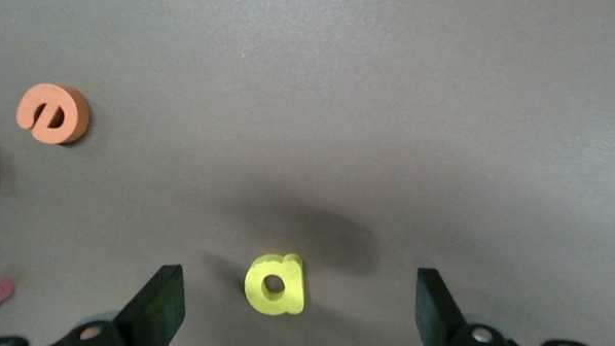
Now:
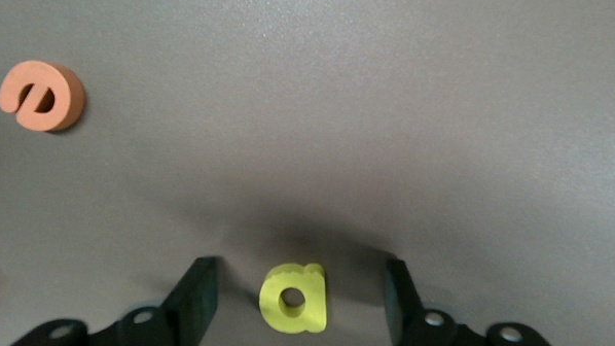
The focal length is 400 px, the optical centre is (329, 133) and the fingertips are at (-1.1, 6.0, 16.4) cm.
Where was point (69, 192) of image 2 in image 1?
[78, 196]
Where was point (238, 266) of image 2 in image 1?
[226, 256]
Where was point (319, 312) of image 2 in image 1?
[297, 296]
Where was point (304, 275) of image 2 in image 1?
[283, 264]
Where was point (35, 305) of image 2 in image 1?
[50, 296]
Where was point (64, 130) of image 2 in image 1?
[72, 142]
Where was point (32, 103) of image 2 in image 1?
[45, 120]
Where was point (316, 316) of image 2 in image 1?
[294, 299]
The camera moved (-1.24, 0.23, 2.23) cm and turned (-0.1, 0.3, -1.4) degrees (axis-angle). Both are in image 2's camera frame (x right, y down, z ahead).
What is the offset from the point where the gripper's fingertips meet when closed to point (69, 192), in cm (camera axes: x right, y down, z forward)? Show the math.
In image 1: (78, 196)
Lens distortion: small
With the camera's turn undone = (78, 196) rotated by (0.1, -0.3, 1.4) degrees = (74, 189)
Parallax in x = 74 - 69 = 5 px, too small to triangulate
Depth: about 15.5 cm
Right of the camera = (x - centre x) * depth / focal length = (69 - 329) * 15.5 / 400 = -10.1 cm
Down from the camera = (y - centre y) * depth / focal length = (192 - 133) * 15.5 / 400 = 2.3 cm
Offset = (right, down, depth) - fingertips = (-10.1, 2.3, 15.5) - (-1.1, 6.0, 16.4) = (-9.0, -3.7, -0.9) cm
Between the fingers? no
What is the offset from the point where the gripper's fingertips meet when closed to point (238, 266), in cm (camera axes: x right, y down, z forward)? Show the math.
In image 1: (226, 256)
Lens distortion: small
With the camera's turn undone = (226, 256) rotated by (0.1, -0.3, 1.4) degrees = (221, 253)
Parallax in x = 221 - 238 = -17 px
Pixels from centre = 221 - 329 = -108 px
Depth = (focal length * move right - pixels from centre * move ahead) / parallax = (400 * (-1.24) - (-108) * 2.23) / (-17) = (-496 - (-240.84)) / (-17) = -255.16 / (-17) = 15.0 cm
Right of the camera = (x - centre x) * depth / focal length = (238 - 329) * 15.0 / 400 = -3.4 cm
Down from the camera = (y - centre y) * depth / focal length = (266 - 133) * 15.0 / 400 = 5.0 cm
Offset = (right, down, depth) - fingertips = (-3.4, 5.0, 15.0) - (-1.1, 6.0, 16.4) = (-2.3, -1.0, -1.4) cm
Between the fingers? maybe
